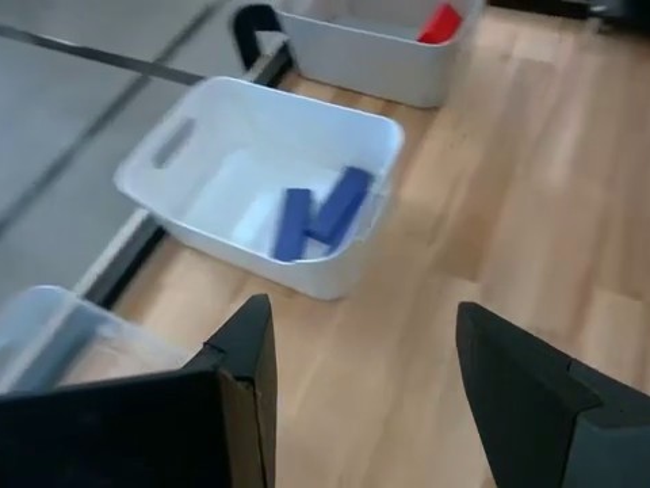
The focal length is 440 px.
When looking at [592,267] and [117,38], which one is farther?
[117,38]

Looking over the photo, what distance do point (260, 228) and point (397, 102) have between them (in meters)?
0.202

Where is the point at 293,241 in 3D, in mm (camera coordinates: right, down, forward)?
(-26, -2, 372)

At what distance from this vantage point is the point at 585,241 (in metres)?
0.347

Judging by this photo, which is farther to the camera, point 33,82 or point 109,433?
point 33,82

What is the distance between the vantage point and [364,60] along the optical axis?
0.434 metres

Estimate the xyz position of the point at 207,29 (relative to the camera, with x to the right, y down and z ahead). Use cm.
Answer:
(-57.3, -105.9, 221.9)

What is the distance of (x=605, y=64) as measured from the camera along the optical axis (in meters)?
0.450

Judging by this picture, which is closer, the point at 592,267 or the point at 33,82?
the point at 592,267

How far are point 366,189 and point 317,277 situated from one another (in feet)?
0.370

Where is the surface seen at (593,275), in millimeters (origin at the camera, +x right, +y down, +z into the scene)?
(214, 25, 331)

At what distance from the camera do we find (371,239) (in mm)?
352

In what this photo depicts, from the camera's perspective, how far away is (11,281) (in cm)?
152.3

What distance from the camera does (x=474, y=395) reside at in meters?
0.089

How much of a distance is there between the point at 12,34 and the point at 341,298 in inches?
112.85

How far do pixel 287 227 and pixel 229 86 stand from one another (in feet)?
0.447

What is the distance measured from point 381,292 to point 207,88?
23.3 cm

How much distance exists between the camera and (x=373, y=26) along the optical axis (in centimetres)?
53.8

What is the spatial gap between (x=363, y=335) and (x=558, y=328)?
5.80 inches

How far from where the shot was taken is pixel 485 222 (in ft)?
1.219

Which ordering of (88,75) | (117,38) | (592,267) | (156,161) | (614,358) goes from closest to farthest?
(614,358) → (592,267) → (156,161) → (88,75) → (117,38)

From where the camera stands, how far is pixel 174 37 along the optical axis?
2224mm

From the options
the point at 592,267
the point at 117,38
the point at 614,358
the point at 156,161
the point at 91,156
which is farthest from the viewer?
the point at 117,38
